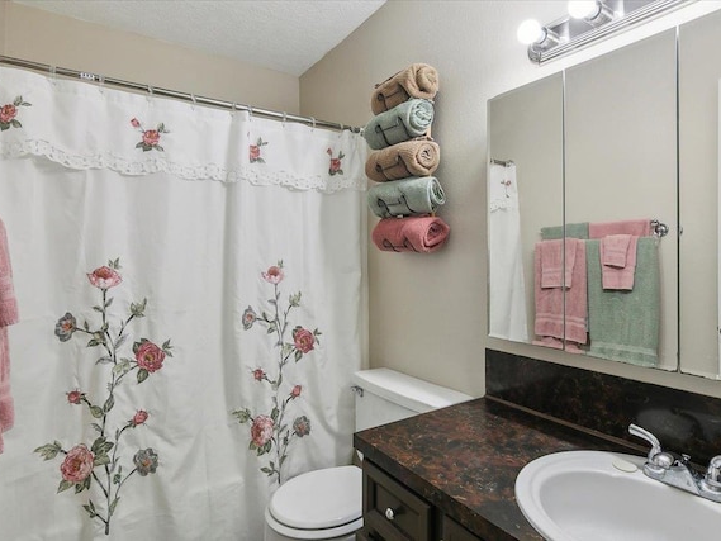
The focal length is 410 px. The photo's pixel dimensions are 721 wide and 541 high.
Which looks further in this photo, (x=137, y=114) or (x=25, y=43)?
(x=25, y=43)

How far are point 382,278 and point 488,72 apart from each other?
0.98 meters

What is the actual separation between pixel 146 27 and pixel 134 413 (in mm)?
1872

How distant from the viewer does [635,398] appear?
1.02 meters

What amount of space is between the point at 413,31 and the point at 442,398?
59.1 inches

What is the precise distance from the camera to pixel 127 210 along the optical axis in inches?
59.5

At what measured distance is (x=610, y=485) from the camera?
0.91 m

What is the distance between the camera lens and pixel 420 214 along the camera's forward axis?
61.2 inches

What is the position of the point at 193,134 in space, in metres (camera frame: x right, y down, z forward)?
(-0.65, -0.53, 1.60)

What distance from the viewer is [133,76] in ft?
7.14

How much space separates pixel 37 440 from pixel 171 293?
0.62 m

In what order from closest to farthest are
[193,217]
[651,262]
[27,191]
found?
[651,262], [27,191], [193,217]

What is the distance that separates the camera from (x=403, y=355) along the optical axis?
6.00 ft

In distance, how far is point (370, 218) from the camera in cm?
206

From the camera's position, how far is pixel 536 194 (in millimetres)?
1244

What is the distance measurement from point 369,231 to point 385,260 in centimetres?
22

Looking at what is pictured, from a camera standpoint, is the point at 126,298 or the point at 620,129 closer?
the point at 620,129

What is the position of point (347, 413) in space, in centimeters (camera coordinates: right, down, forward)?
(-6, 69, 197)

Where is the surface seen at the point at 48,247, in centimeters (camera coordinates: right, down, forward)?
(-105, -8, 140)

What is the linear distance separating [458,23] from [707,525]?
163 cm

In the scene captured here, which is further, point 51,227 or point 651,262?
point 51,227

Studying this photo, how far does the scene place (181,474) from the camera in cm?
159

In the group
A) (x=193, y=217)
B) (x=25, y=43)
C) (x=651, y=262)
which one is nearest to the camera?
(x=651, y=262)
